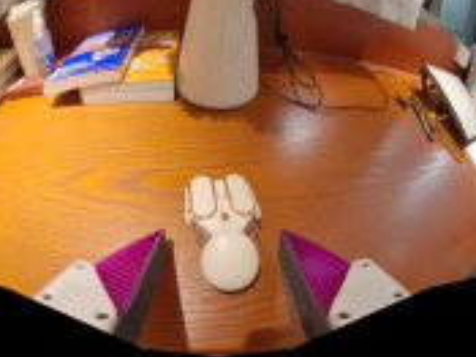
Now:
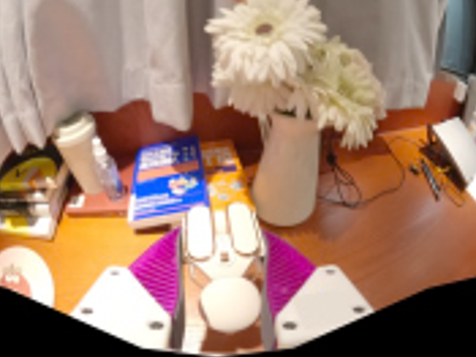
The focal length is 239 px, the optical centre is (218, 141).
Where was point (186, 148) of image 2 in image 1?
[126, 30]
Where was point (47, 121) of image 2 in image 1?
[4, 0]
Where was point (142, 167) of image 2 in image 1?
[80, 47]
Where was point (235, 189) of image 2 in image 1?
[159, 62]
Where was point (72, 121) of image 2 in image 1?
[24, 0]
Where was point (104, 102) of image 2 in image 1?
out of view
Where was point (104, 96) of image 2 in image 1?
out of view
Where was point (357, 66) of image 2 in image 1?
out of view
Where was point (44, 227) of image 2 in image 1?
out of view
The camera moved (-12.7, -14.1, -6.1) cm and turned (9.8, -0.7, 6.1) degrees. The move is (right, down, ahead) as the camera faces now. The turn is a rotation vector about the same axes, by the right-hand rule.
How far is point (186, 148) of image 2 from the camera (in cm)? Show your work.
In image 1: (126, 30)
Lens distortion: too large to triangulate
Depth by eye ≈ 50.3 cm
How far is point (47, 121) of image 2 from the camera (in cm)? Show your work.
In image 1: (4, 0)
Lens distortion: too large to triangulate
Depth by eye ≈ 31.5 cm
